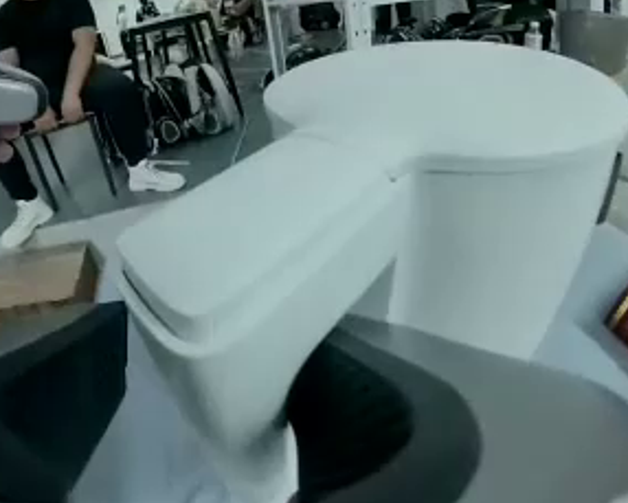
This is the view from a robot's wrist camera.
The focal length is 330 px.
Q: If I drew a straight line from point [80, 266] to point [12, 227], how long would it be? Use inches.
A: Roughly 15.9 in in a straight line.
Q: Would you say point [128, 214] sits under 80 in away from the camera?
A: Yes.
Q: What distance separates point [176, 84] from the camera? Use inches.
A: About 64.4 in from the camera.
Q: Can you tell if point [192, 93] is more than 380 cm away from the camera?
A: No.
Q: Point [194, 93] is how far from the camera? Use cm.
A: Looks like 166.5 cm.
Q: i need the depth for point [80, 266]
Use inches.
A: Estimated at 46.0 in.
